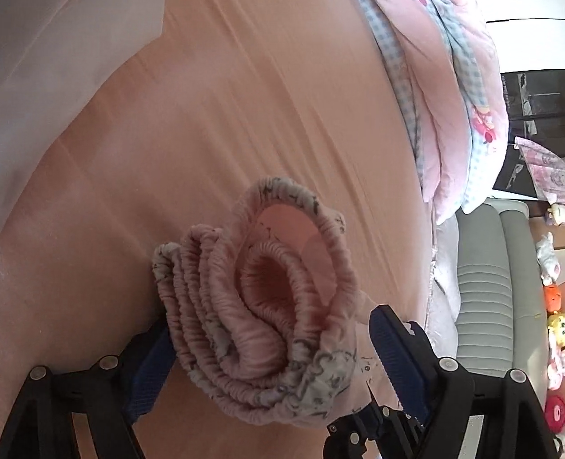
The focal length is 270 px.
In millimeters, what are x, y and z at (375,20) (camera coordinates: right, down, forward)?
(245, -545, 531)

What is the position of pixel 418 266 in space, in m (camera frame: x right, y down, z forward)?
(0.312, 0.084, 0.569)

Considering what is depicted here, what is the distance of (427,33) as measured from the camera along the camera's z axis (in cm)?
44.2

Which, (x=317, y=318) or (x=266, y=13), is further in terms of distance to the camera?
(x=266, y=13)

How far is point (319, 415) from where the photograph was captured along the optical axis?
0.074 metres

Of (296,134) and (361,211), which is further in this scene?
(361,211)

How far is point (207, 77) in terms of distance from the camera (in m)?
0.127

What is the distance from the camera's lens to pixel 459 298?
3.016 feet

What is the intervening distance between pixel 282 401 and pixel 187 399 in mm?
56

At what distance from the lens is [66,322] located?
6.7cm

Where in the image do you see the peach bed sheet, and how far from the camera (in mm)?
(237, 106), 144 mm

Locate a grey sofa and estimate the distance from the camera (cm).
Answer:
(490, 284), 97.5 cm

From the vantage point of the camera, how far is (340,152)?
252 mm

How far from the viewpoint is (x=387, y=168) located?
0.400 meters

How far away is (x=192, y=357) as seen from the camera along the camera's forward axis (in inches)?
3.40

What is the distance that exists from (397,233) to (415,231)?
0.179m

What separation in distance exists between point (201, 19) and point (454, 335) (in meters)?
1.099

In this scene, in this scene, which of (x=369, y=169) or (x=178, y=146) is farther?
(x=369, y=169)

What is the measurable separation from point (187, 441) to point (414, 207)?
616 mm

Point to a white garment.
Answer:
(15,84)
